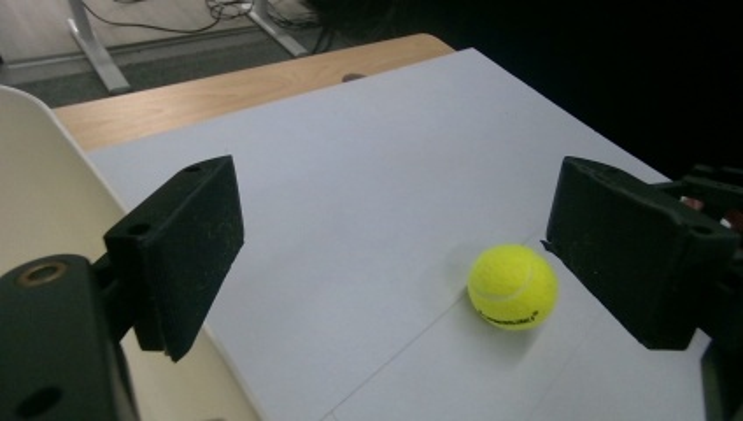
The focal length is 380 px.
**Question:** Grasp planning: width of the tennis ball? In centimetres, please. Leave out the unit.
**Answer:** 6.3

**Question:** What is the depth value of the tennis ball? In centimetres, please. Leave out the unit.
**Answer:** 27.4

